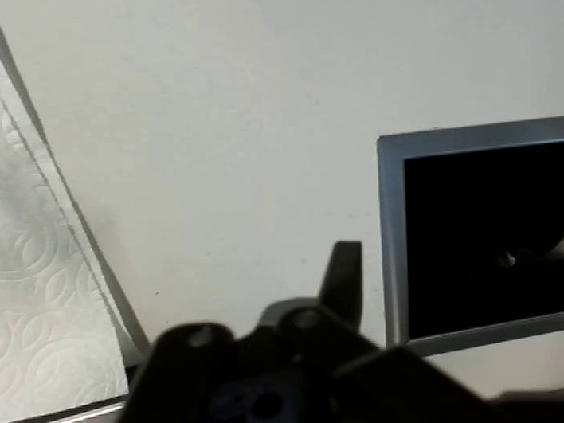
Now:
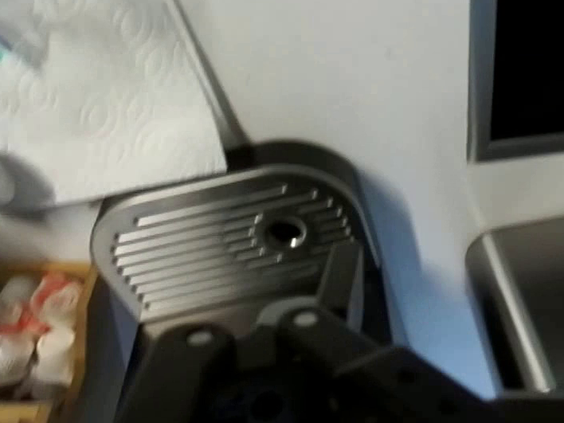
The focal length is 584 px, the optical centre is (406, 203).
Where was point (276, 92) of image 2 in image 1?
[188, 304]
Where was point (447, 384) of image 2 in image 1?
on the gripper
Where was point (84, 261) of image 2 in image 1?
out of view
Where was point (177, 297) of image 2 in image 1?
out of view
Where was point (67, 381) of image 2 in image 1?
out of view
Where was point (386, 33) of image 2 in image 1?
[300, 242]
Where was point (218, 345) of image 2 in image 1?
on the gripper
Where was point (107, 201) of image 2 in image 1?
out of view
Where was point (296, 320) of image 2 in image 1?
on the gripper
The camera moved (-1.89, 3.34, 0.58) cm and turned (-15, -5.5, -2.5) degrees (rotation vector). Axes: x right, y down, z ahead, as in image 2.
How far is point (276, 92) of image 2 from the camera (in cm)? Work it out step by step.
In image 1: (188, 304)
Lens distortion: small
Without the rotation = (188, 304) rotated by (15, 5.5, 2.5) degrees = (251, 141)
Parallax in y = 141 - 92 = 49 px
Pixels from centre = 141 - 203 = -62 px
Depth = (focal length · move down - pixels from centre · move ahead) / parallax = (584 · 3.34 - (-62) · 0.58) / 49 = (1950.56 - (-35.96)) / 49 = 1986.52 / 49 = 40.5 cm
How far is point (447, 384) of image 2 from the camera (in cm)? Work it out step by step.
In image 1: it moves with the camera, so can't triangulate
Estimated depth ≈ 9.0 cm
